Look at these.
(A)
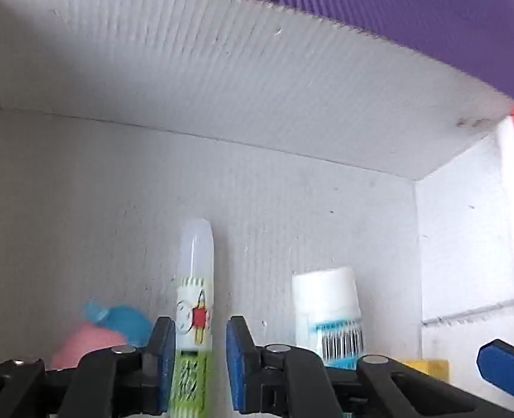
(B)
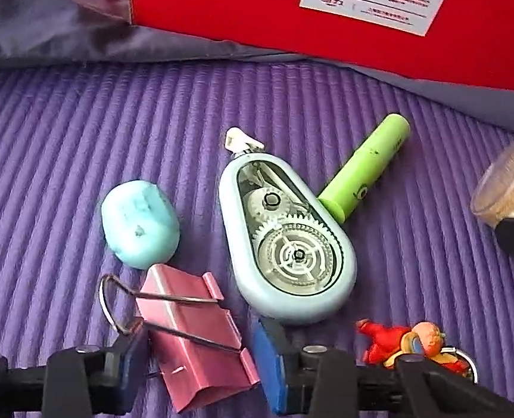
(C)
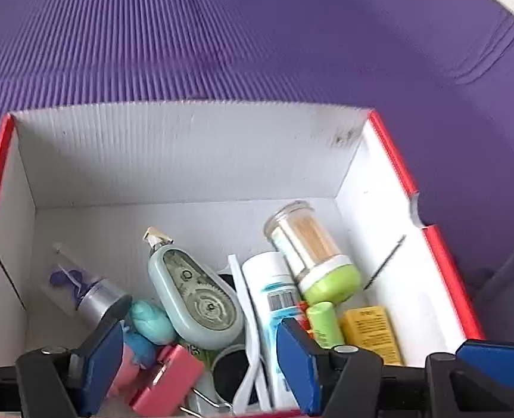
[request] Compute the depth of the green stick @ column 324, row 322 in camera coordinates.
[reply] 10.8 inches
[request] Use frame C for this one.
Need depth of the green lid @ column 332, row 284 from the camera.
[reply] 12.3 inches
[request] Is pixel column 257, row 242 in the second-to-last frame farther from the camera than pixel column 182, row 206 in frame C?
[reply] No
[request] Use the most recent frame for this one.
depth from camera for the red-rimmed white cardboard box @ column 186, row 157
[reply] 13.6 inches
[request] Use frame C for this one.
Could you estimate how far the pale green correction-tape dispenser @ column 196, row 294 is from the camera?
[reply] 11.6 inches
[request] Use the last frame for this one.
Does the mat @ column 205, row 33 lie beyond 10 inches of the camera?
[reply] Yes
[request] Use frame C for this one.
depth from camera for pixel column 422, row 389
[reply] 3.6 inches
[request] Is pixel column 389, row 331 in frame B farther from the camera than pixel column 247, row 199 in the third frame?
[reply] No
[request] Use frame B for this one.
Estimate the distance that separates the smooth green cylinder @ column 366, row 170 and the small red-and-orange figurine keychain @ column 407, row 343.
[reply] 3.4 inches
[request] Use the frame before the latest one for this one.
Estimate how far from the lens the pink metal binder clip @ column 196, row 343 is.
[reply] 5.4 inches
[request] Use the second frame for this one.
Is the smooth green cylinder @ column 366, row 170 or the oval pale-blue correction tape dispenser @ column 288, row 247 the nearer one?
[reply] The oval pale-blue correction tape dispenser
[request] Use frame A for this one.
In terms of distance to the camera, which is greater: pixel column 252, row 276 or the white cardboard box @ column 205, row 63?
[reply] Pixel column 252, row 276
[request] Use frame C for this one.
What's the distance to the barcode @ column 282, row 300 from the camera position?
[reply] 12.1 inches
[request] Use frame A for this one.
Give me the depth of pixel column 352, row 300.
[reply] 8.6 inches
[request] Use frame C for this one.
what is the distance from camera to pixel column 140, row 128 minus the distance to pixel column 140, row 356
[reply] 1.7 inches
